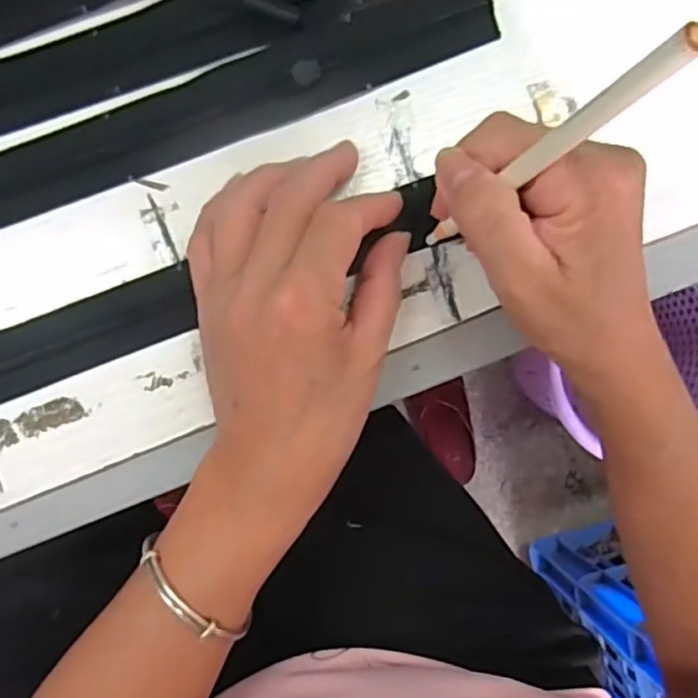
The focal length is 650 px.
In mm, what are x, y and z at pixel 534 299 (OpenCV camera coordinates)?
(71, -18, 255)

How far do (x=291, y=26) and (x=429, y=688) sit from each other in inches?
13.19

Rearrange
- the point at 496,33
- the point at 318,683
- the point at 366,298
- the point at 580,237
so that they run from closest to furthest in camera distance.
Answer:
1. the point at 580,237
2. the point at 366,298
3. the point at 496,33
4. the point at 318,683

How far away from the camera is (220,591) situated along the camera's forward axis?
0.867 ft

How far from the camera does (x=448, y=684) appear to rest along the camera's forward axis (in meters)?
0.34

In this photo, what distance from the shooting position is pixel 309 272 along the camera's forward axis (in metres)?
0.24

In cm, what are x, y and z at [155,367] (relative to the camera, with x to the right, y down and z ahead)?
(-9.0, 0.9, 30.1)

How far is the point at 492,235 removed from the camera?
0.25m

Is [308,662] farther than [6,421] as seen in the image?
Yes

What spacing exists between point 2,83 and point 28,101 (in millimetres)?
13

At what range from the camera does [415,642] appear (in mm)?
398

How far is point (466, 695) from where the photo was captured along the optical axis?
1.102 feet

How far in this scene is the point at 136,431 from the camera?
29.9 centimetres

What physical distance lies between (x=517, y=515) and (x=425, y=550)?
0.69 meters

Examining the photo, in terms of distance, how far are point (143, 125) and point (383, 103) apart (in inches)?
4.29

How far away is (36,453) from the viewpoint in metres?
0.30

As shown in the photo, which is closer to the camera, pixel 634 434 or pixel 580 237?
pixel 580 237

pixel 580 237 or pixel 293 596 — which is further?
pixel 293 596

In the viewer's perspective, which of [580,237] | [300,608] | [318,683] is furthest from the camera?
[300,608]

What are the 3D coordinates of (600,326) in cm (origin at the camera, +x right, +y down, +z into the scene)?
(9.9, -0.8, 26.3)

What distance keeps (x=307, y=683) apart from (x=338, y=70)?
0.32 metres

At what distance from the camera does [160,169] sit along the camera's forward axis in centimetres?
30.2

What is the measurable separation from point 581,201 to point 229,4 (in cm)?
17.5
